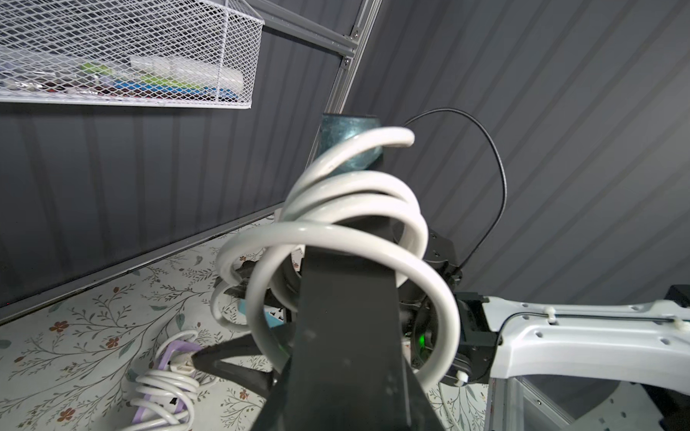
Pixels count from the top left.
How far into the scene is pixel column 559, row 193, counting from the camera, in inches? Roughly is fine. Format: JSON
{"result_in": 21}

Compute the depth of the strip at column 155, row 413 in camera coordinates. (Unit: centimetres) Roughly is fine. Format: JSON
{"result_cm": 32}

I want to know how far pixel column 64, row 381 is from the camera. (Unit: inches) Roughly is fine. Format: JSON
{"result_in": 14}

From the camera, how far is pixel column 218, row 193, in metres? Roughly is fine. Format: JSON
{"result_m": 0.61}

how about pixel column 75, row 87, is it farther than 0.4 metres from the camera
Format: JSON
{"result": false}

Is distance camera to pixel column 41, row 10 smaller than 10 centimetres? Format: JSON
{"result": false}

